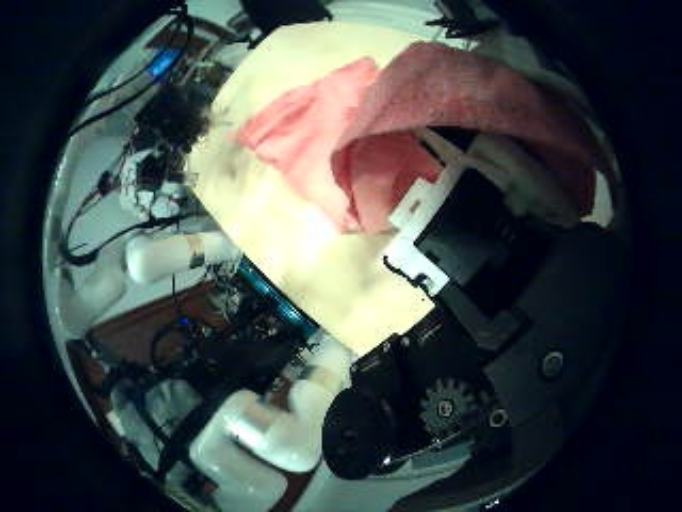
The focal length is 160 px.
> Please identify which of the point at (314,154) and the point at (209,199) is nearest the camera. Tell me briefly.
The point at (314,154), it seems.
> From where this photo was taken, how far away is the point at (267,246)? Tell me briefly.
36.7 cm.
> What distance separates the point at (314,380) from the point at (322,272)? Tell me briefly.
Approximately 21.7 cm.
